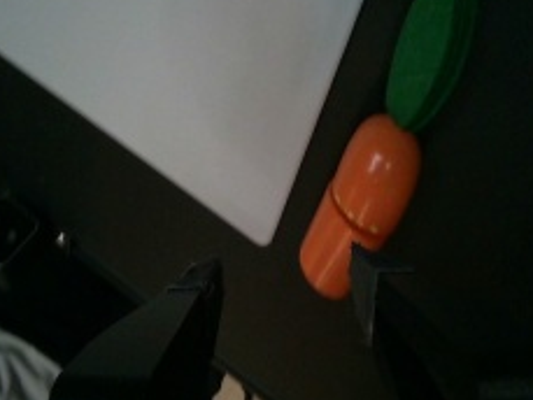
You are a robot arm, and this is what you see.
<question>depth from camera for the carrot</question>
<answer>It's 16.8 centimetres away.</answer>
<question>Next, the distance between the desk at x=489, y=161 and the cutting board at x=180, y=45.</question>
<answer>Somewhere around 16.4 centimetres.</answer>
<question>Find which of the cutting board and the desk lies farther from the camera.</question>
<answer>I think the cutting board.</answer>
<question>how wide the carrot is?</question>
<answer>3.4 centimetres</answer>
